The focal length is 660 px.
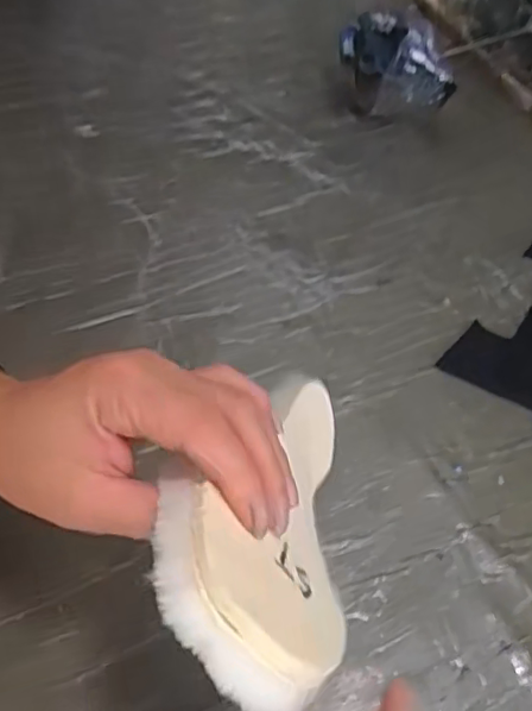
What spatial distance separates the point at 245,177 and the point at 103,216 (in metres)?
0.135

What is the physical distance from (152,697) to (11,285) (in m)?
0.334

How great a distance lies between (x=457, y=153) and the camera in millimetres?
689

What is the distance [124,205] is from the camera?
1.983ft

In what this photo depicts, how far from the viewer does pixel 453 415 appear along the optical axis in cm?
50.2

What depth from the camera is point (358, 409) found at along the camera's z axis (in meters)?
0.502

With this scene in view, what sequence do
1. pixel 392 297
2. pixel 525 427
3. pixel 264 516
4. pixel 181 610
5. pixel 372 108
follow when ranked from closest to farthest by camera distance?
1. pixel 181 610
2. pixel 264 516
3. pixel 525 427
4. pixel 392 297
5. pixel 372 108

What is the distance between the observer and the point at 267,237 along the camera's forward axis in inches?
23.39

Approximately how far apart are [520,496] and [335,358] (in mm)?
174

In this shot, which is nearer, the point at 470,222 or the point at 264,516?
the point at 264,516

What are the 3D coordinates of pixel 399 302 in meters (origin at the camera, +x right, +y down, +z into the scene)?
(0.115, -0.044, 0.566)

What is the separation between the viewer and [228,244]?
0.581m

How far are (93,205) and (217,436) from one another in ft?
1.400

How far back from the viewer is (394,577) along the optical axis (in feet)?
1.400

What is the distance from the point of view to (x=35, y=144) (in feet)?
2.159

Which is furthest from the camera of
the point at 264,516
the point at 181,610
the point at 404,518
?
the point at 404,518

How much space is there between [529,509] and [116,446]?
32.6 cm

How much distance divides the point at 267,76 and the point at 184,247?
0.880 ft

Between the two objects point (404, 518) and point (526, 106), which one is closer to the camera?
point (404, 518)

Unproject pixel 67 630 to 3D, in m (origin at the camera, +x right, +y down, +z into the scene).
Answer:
(-0.118, 0.164, 0.394)

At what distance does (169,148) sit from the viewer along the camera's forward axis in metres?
0.658

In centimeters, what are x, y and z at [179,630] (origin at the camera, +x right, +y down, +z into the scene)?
(-2.5, 8.3, 19.6)

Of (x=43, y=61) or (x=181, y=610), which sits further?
(x=43, y=61)
